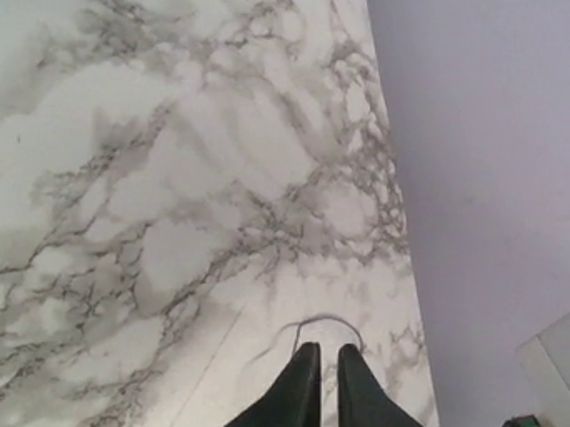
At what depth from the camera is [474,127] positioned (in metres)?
0.766

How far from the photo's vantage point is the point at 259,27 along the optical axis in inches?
20.77

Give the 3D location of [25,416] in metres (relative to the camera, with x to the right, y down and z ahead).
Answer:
(-0.118, 0.092, 0.298)

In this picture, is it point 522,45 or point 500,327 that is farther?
point 500,327

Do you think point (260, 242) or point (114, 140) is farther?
point (260, 242)

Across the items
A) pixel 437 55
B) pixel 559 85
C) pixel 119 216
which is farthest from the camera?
pixel 437 55

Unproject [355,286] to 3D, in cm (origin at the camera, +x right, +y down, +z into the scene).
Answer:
(6.7, 6.9, 60.8)

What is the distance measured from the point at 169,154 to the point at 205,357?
5.06 inches

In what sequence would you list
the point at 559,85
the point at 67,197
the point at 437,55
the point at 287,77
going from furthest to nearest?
1. the point at 437,55
2. the point at 559,85
3. the point at 287,77
4. the point at 67,197

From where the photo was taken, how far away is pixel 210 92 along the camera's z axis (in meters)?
0.460

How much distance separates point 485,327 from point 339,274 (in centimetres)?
30.1

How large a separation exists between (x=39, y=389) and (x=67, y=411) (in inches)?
0.78

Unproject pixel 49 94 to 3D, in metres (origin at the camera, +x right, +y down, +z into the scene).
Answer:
(-0.118, -0.059, 0.343)

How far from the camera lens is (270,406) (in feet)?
0.354

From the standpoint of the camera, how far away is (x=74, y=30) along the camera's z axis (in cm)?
36.5

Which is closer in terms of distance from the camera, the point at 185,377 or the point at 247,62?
the point at 185,377

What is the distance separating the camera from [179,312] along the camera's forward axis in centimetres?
39.7

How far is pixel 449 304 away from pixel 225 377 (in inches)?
17.95

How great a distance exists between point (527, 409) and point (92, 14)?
0.667m

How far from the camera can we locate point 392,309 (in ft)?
2.211

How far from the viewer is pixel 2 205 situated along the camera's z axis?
309mm

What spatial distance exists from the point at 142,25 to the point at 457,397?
0.620 metres

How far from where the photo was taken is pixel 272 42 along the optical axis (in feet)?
1.778
